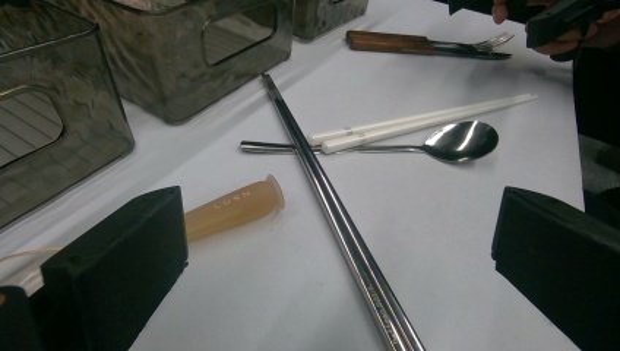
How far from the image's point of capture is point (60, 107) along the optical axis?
0.153 m

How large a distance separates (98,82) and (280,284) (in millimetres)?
140

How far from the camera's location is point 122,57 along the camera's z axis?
0.673 ft

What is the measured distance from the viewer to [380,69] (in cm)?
32.3

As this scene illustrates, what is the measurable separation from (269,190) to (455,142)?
0.142 metres

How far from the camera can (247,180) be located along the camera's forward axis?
20.0 cm

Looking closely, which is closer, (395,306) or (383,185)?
(395,306)

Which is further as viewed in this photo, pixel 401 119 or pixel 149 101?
pixel 401 119

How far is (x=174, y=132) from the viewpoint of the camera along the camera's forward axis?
0.725 ft

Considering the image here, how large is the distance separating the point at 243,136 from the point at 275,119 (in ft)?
0.106

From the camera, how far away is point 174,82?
204 mm

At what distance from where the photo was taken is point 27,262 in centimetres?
14.8

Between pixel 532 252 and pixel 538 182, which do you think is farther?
pixel 538 182

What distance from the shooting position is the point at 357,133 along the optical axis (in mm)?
239

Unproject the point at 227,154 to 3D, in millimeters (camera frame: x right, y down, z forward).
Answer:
(-56, -14, 214)

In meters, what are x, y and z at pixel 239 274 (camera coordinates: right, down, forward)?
(-0.035, 0.049, 0.158)

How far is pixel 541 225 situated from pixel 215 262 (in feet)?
0.451
